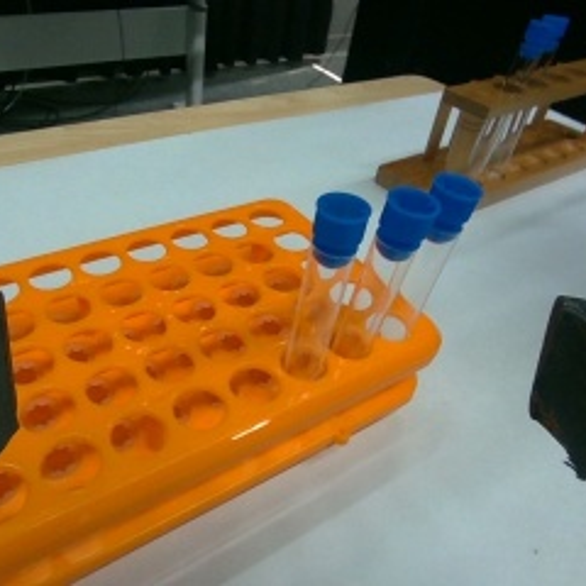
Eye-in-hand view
In the picture, is moving to the blue cap seen at 411,206 from the centre a move away from or towards the left edge?
Away from
If the camera turned toward the blue-capped test tube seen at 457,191 and badly overshot, from which edge of the view would the blue-capped test tube leave, left or right?
Left
